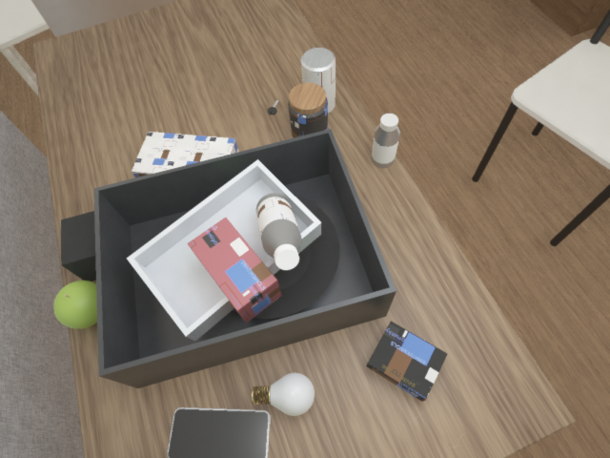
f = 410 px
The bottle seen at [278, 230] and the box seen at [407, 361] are 10.7 inches apart.
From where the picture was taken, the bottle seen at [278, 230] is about 21.0 inches away.
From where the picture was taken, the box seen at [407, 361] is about 23.4 inches away.
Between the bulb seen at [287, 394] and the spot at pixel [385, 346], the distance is 6.3 inches.
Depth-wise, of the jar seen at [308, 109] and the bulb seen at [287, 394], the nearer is the bulb.
